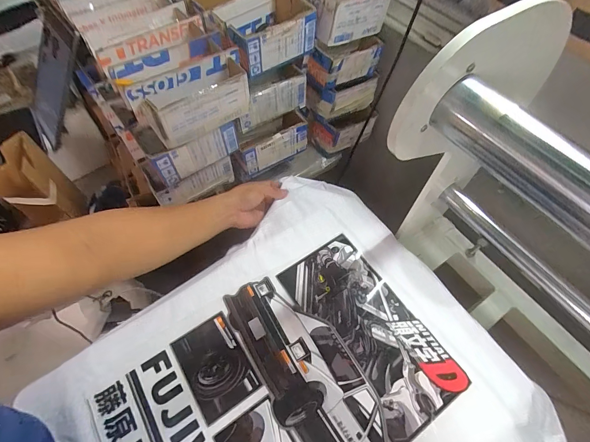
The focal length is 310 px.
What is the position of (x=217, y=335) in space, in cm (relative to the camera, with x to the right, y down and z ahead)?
(-11.4, 16.9, 46.1)

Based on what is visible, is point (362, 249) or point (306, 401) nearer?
point (306, 401)

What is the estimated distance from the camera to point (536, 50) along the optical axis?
1.042 feet

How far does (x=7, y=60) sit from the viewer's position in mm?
1141

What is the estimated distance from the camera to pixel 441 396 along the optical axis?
16.66 inches

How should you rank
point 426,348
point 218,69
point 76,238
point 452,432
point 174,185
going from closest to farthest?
1. point 76,238
2. point 452,432
3. point 426,348
4. point 218,69
5. point 174,185

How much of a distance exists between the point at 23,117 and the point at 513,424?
1104 millimetres

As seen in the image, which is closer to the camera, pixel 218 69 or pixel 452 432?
pixel 452 432

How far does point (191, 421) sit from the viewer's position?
0.40 metres

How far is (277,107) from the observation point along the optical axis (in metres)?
0.64

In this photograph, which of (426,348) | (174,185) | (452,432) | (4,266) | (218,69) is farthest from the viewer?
(174,185)

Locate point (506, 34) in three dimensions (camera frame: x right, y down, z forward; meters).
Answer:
(0.168, -0.148, 0.250)

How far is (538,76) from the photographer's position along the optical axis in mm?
383

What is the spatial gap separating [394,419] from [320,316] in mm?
160

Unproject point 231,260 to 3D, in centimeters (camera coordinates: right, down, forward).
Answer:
(-10.5, 6.6, 51.7)

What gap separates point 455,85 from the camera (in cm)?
25.9

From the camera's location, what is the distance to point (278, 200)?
60.9 cm

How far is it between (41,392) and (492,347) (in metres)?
0.64

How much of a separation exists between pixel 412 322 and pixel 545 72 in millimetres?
371

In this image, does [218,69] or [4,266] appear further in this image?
[218,69]

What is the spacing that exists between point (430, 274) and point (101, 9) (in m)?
0.75

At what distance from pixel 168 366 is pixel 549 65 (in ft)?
2.05

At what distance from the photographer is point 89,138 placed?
739 millimetres
